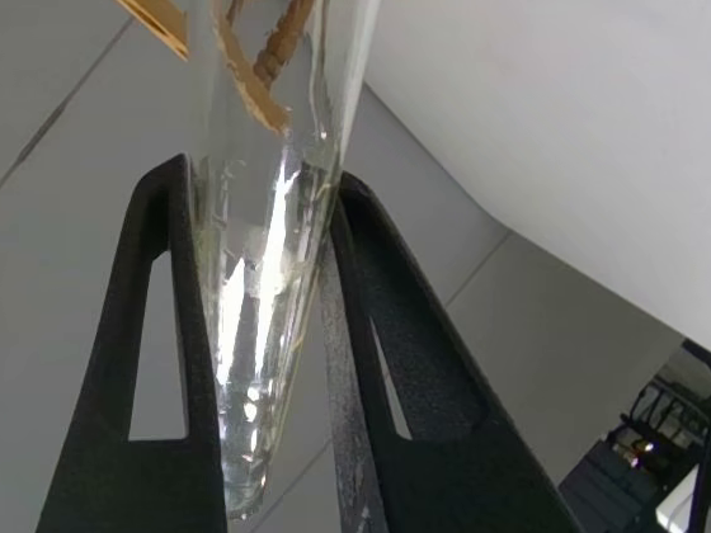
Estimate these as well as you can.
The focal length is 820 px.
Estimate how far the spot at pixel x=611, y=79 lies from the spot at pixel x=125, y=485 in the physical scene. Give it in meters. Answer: That's roughly 0.271 meters.
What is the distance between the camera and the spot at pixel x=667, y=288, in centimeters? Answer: Depth: 54.0 centimeters.
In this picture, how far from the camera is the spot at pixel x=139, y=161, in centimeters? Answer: That's 54.8 centimeters.
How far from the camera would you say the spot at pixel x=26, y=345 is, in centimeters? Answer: 55.6 centimeters.
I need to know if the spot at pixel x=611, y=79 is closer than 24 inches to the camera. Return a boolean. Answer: True
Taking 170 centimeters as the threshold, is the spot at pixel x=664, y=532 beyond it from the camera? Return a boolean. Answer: True
